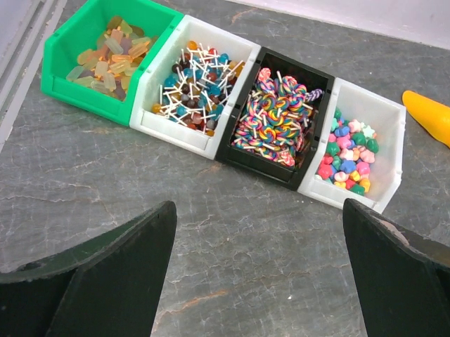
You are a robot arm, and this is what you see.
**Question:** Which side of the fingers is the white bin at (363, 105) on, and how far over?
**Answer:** I need to move sideways to line up with the white bin at (363, 105), and the move is 0.164 m right.

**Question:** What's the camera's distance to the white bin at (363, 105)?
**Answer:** In camera coordinates, the white bin at (363, 105) has a depth of 0.476 m.

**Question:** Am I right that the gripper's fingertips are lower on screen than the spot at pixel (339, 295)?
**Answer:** No.

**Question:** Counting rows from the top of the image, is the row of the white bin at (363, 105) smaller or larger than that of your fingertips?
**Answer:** The row number is smaller for the white bin at (363, 105).

